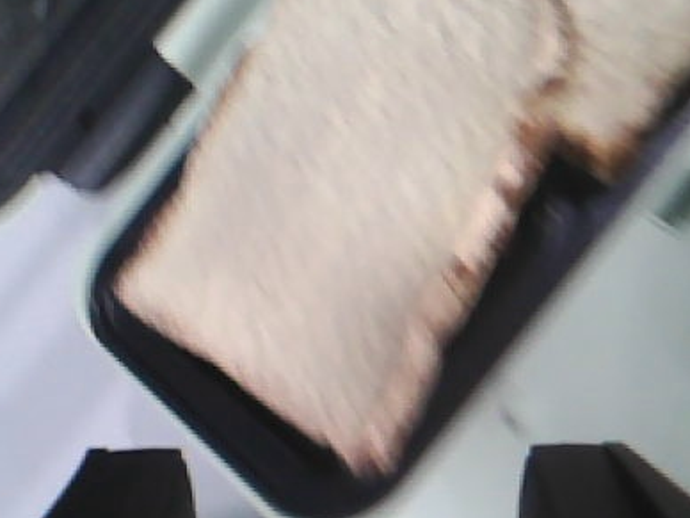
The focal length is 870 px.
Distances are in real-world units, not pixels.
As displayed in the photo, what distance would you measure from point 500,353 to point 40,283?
0.750 ft

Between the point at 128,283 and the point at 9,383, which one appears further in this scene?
the point at 9,383

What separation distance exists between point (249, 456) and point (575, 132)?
122 mm

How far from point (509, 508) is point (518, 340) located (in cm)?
4.1

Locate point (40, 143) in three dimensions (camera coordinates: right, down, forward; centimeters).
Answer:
(-9.5, -3.6, 27.3)

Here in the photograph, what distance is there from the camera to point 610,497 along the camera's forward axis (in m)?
0.097

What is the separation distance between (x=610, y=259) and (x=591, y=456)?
0.123m

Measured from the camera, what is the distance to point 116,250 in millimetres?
286

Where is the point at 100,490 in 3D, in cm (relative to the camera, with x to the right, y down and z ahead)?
(-3.1, 2.9, 11.0)

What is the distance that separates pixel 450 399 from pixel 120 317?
0.368ft

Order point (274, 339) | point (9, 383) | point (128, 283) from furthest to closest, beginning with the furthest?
1. point (9, 383)
2. point (128, 283)
3. point (274, 339)

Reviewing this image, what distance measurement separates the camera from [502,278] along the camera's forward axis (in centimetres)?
23.1

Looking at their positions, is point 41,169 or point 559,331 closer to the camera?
point 559,331

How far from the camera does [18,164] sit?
271 mm

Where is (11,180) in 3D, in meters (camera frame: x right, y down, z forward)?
(-0.103, -0.024, 0.272)

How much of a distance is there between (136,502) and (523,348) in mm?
134

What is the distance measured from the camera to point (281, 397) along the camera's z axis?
0.754 feet

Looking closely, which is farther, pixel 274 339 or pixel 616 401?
pixel 274 339

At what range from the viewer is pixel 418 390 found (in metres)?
0.220

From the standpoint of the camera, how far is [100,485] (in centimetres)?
11.1

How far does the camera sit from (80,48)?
0.273m

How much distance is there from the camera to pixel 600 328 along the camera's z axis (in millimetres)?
215

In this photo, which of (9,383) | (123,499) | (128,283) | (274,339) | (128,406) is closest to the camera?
(123,499)
